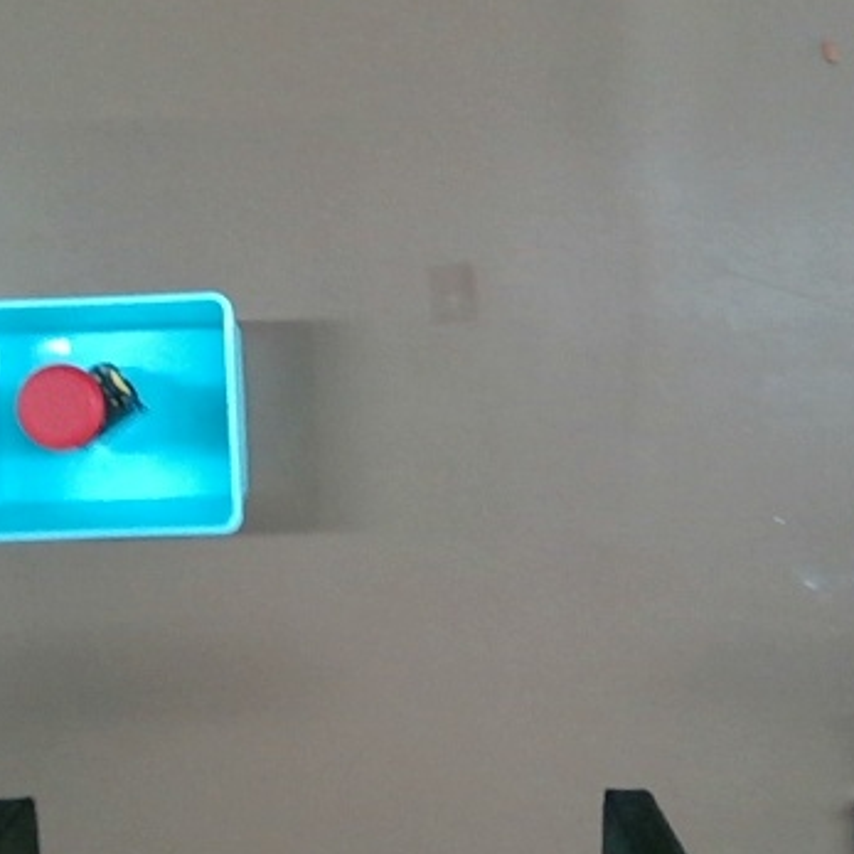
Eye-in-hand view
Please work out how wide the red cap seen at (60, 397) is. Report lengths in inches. About 1.5 inches across.
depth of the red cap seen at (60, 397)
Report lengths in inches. Looks like 16.6 inches.
